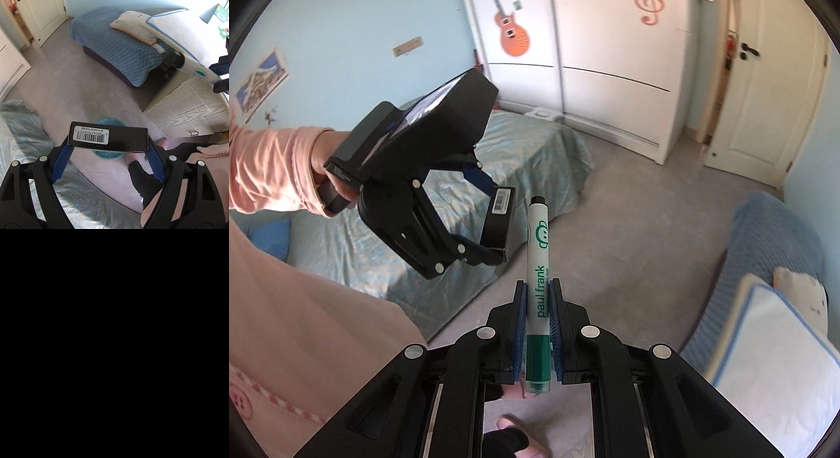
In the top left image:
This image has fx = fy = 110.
Depth of the pale green cover @ (16, 133) from the viewer in centimetres? A rough figure will do. Say it as you would aloud.
Forty-two centimetres

Estimate the distance between the camera and the flat black box @ (108, 139). In centimetres, please. A rough figure will do. Say it as you would aloud.
Nine centimetres

Distance of the blue blanket @ (118, 47) from the lens in centimetres? A rough figure will do. Say it as you would aloud.
Fifty-seven centimetres

Looking at this photo, what's the depth of the round teal bin @ (108, 156) in centimetres? A rough figure will do. Say it as you would aloud.
Sixty centimetres

Distance of the pale green cover @ (16, 133) relative to the flat black box @ (108, 139) in centimetres? A rough figure will do. Say it as you would aloud.
Sixty-four centimetres

Need depth of the wooden cabinet @ (189, 106) from the camera. In centimetres, please. A rough figure will do. Say it as you would aloud.
Forty-one centimetres

